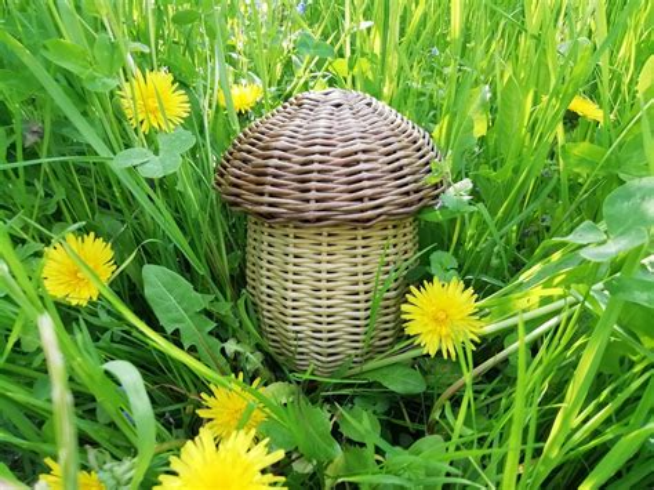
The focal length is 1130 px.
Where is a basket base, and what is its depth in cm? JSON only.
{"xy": [329, 289], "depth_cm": 61.6}
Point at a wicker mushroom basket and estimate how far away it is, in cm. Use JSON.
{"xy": [330, 222], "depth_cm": 59.2}
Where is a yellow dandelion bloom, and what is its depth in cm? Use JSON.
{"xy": [442, 316], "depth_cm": 58.8}
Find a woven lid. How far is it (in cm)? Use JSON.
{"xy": [330, 162], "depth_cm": 59.7}
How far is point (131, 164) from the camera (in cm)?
60.4
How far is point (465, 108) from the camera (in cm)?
68.7
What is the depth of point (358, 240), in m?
0.611
